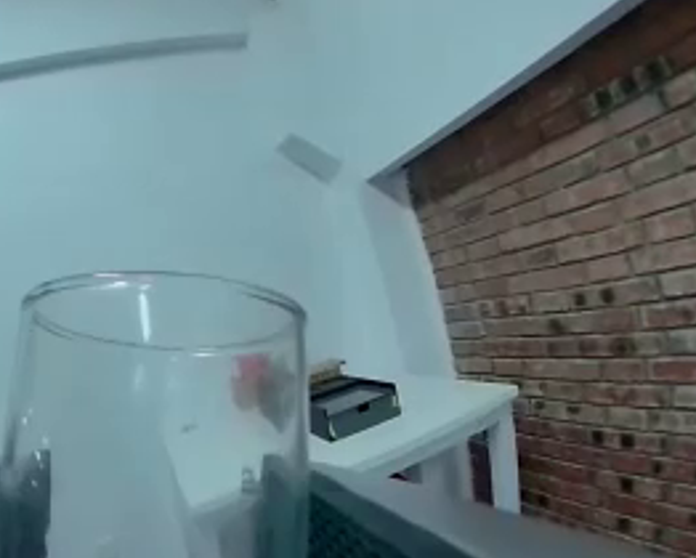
the spot at (x=57, y=240) distance to camera - 101 cm
Euclidean distance the spot at (x=484, y=280) to the spot at (x=282, y=27) - 114 cm
spatial distance the spot at (x=211, y=65) to the spot at (x=139, y=155) - 50 cm
